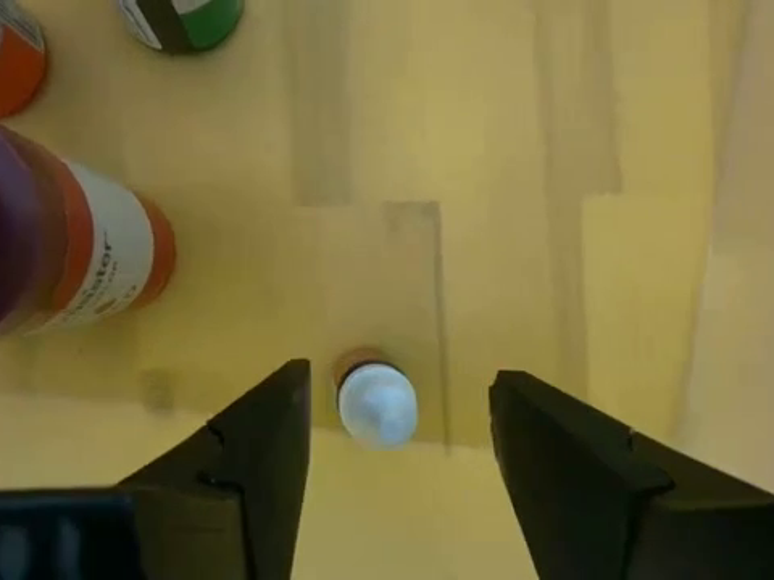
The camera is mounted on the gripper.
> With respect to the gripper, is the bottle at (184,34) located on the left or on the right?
Left
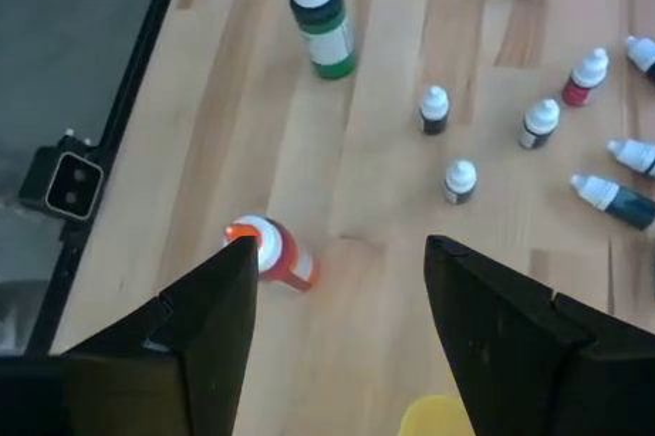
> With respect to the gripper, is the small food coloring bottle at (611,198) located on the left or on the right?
Right
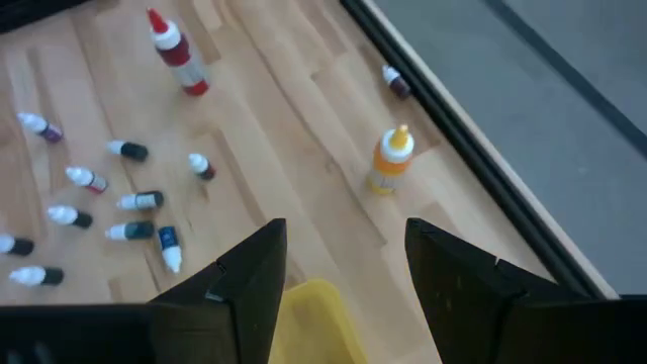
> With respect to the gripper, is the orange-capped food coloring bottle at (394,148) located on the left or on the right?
Right
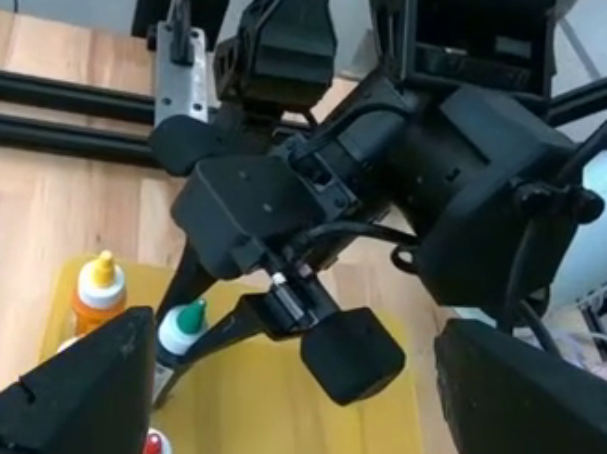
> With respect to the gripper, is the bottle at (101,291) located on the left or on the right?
Left
